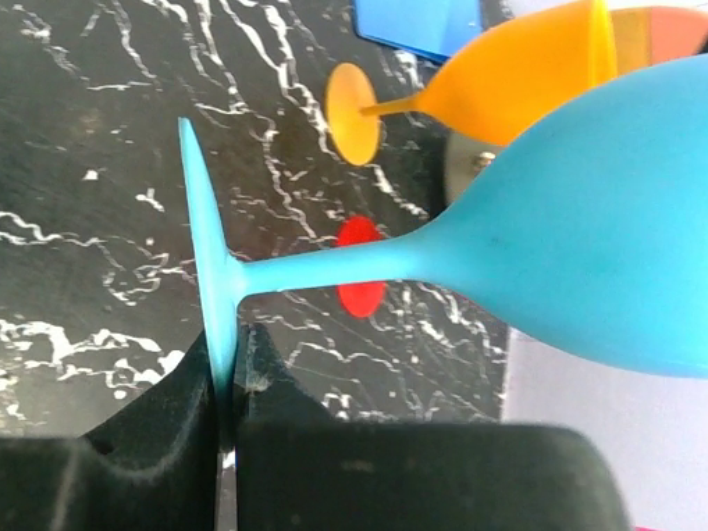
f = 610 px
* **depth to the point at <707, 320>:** 0.128 meters
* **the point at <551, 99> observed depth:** 0.352 meters
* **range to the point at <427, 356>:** 0.555 meters
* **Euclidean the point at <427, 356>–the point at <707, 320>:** 0.432 meters
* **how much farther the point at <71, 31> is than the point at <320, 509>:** 0.211 meters
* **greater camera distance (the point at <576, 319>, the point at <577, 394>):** the point at <577, 394>
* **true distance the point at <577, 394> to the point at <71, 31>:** 0.658 meters
